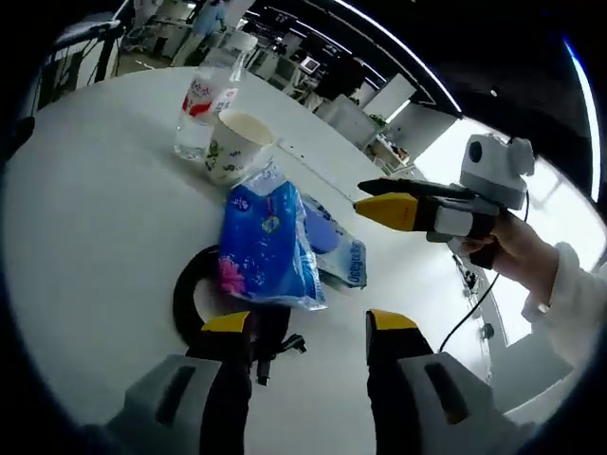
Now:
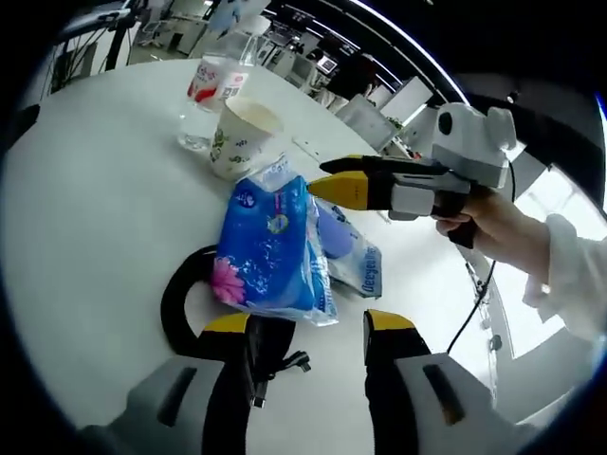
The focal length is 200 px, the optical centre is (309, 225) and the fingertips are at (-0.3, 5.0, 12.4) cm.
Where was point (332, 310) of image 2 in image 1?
[321, 297]
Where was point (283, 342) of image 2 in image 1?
[280, 327]
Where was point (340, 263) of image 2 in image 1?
[327, 257]
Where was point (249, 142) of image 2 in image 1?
[243, 153]
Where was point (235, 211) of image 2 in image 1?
[232, 215]
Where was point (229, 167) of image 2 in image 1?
[223, 174]
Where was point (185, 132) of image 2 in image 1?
[180, 142]
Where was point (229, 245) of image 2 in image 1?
[229, 244]
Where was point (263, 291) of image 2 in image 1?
[262, 283]
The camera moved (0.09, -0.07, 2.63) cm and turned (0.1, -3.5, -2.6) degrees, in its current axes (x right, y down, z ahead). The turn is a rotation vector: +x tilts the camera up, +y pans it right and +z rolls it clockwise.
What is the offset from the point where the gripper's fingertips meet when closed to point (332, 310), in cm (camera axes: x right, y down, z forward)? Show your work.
Match in image 1: (321, 297)
Lens distortion: too large to triangulate
Depth ≈ 16.9 cm
Right of the camera ≈ 2.1 cm
Down from the camera ≈ 7.7 cm
From the fingertips = (right, down, depth) - fingertips = (2.1, 7.7, 16.9) - (-0.3, 5.0, 12.4) = (2.4, 2.7, 4.5) cm
Between the fingers? no
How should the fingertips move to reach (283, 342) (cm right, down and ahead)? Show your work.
Match in image 1: (280, 327)
Lens distortion: too large to triangulate
Depth ≈ 13.9 cm
Right of the camera ≈ -2.1 cm
Down from the camera ≈ 9.4 cm
From the fingertips = (right, down, depth) - fingertips = (-2.1, 9.4, 13.9) - (-0.3, 5.0, 12.4) = (-1.8, 4.4, 1.5) cm
Between the fingers? no
